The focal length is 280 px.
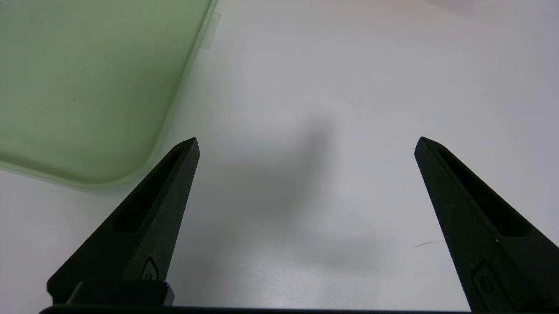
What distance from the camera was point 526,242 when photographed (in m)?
0.069

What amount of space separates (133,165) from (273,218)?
0.093 m

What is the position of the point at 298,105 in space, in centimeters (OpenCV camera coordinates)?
(1.2, -3.9, 20.5)

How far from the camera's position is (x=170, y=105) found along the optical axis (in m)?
0.184

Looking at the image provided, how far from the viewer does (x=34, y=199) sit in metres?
0.160

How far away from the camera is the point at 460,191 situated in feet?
0.282

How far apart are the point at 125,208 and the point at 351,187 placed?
0.156 m

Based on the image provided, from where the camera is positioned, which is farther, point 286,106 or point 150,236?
point 286,106

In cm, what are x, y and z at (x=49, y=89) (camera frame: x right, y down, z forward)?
(-14.1, -4.2, 17.0)

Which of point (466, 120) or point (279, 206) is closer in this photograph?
point (279, 206)

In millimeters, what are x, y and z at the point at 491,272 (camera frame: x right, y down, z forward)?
(54, 29, 72)

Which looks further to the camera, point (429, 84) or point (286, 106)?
point (429, 84)

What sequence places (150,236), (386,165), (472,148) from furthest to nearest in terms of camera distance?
(472,148)
(386,165)
(150,236)

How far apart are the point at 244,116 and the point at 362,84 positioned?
0.315 ft

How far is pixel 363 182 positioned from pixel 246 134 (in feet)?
0.296

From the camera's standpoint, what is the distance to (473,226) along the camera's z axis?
0.079 m

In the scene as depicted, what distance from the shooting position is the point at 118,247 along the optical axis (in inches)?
2.64

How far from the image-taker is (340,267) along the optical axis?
0.626ft

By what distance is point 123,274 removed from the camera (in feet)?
0.201

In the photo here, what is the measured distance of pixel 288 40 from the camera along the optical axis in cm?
21.3

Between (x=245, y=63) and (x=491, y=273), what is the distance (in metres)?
0.181

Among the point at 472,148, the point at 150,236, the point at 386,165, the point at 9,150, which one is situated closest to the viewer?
the point at 150,236

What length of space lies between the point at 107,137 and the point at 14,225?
6.7 centimetres
